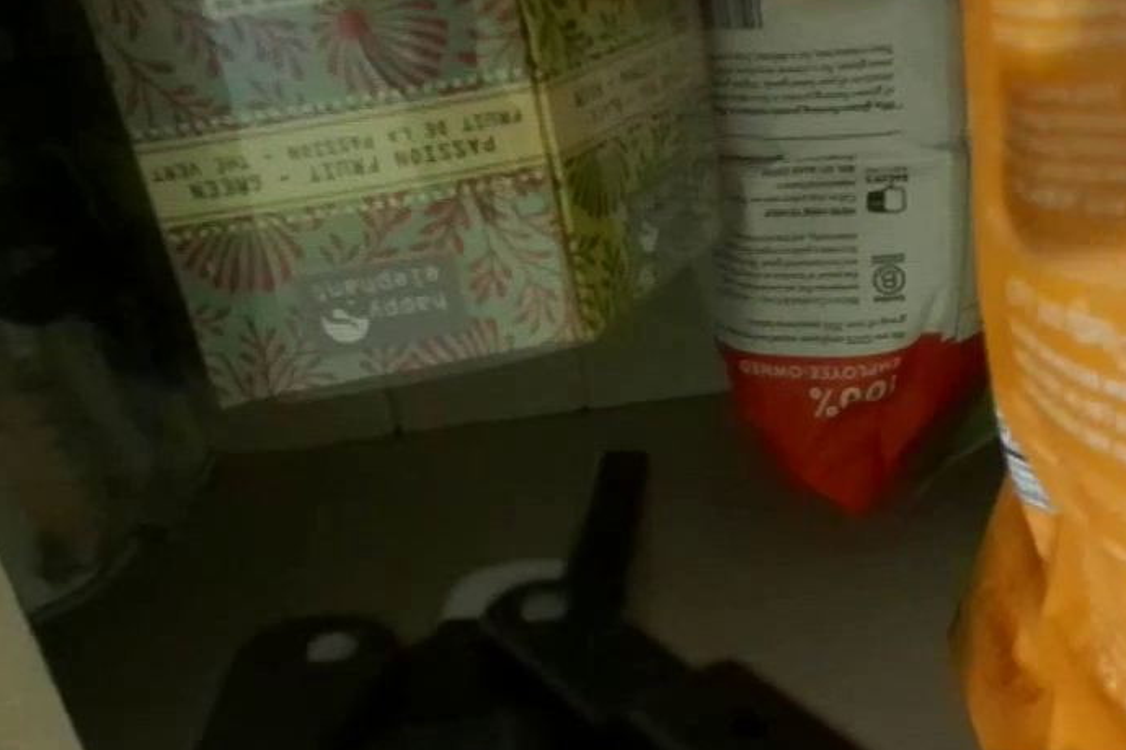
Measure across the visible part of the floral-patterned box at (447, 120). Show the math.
Real size: about 12.4 cm
Edge pixels: (139, 167), (705, 81)
Size in the image = sqrt((705 - 139)^2 + (167 - 81)^2) = 572 px
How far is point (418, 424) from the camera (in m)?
0.515
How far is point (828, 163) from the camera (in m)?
0.308
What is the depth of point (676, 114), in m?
0.276
